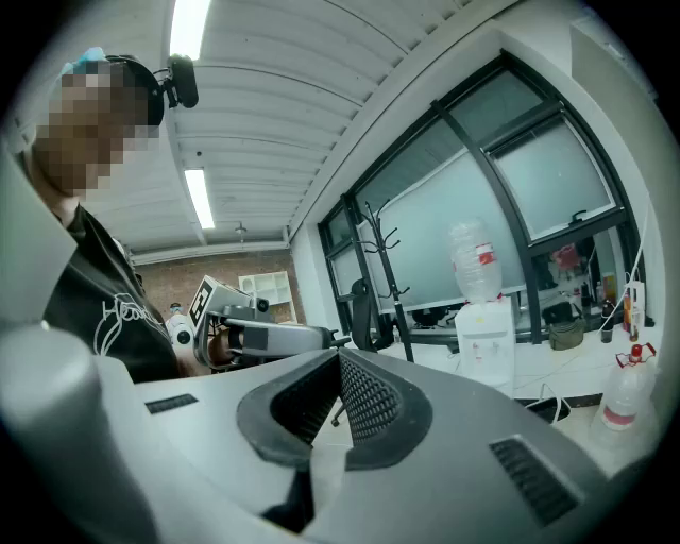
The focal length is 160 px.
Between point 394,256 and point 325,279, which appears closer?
point 394,256

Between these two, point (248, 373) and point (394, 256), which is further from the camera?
point (394, 256)

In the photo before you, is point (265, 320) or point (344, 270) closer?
point (265, 320)

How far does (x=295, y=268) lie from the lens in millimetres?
3467

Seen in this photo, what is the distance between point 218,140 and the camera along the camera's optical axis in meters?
1.11

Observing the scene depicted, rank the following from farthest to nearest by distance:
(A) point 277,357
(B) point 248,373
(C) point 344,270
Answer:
(C) point 344,270
(A) point 277,357
(B) point 248,373

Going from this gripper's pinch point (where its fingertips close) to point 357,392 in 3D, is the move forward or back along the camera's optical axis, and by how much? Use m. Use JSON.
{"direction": "back", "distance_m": 0.028}

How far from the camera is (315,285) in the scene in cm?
282.4

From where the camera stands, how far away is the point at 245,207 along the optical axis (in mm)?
2274

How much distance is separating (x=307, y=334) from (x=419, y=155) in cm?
194.5

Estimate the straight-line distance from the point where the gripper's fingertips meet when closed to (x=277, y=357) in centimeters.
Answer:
6.1

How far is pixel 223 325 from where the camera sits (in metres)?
0.15

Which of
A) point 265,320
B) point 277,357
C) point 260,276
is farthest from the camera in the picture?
point 260,276

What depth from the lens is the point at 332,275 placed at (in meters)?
2.84

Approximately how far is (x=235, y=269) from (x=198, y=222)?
116.3cm

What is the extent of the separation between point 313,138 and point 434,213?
1.54 meters

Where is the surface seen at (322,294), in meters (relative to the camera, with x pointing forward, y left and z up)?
(2.702, 0.276, -0.440)

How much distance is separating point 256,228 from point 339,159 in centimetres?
212.2

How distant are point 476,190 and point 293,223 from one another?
117.37 inches

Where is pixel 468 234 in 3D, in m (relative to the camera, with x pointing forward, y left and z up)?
(0.672, -0.657, 0.177)

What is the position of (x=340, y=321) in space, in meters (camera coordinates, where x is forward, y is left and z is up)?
(2.712, -0.034, -0.914)

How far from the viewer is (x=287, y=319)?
3.11 m

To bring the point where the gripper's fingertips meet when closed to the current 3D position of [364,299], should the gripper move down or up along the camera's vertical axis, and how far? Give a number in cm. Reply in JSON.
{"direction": "down", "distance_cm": 21.9}

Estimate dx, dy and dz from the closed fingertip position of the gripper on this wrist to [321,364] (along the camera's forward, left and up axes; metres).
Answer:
(-0.021, 0.003, -0.004)

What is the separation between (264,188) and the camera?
6.711 ft

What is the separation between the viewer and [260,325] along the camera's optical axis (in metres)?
0.14

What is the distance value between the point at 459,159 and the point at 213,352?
1809mm
